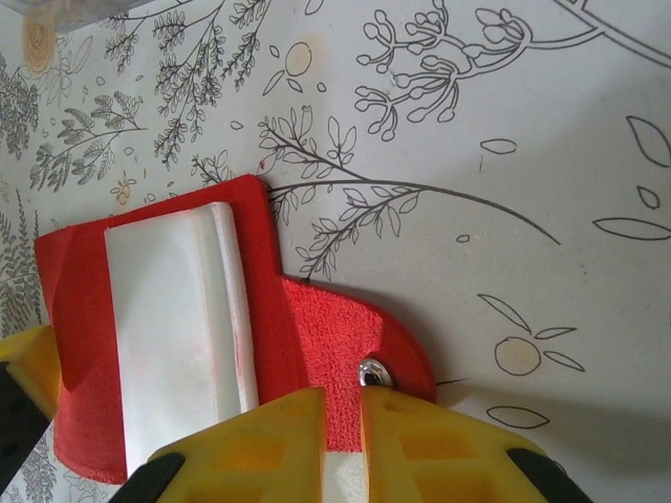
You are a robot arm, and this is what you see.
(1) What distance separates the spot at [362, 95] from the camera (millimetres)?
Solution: 98 mm
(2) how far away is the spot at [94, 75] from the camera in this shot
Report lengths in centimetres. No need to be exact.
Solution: 17 cm
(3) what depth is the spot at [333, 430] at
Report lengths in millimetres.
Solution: 105 mm
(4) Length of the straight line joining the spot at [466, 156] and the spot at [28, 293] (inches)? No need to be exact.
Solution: 10 in
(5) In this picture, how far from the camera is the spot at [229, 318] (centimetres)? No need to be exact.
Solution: 12 cm
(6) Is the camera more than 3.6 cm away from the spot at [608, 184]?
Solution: yes
